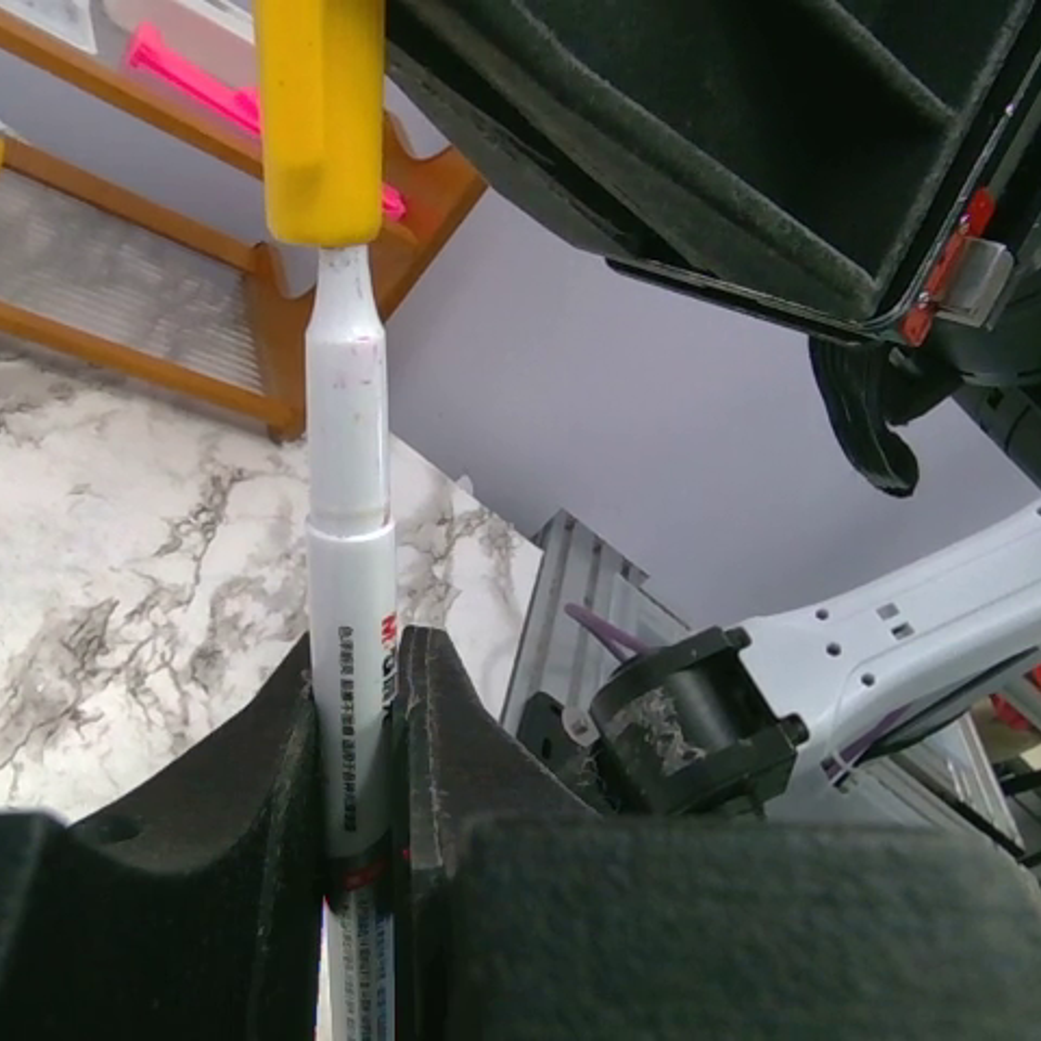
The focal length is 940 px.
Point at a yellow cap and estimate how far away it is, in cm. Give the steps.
Location: (315, 135)
Endpoints: (263, 123), (380, 123)
Size in the image = 380 − 263 = 117 px
Real size ≈ 1.0 cm
Depth = focal length × real size ÷ size in the image = 940 × 1.0 ÷ 117 = 8.0 cm
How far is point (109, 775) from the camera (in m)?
0.373
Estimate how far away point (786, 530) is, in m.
0.712
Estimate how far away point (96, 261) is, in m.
0.589
